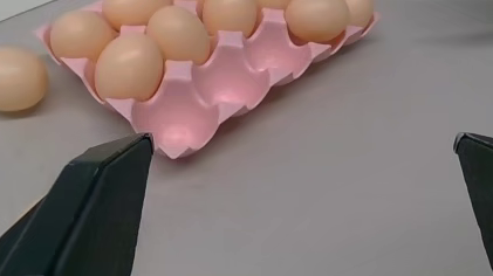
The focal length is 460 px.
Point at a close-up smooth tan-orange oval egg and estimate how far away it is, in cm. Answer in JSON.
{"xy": [176, 29], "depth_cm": 28.4}
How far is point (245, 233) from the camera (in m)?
0.247
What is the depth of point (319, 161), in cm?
29.1
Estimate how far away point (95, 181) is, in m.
0.073
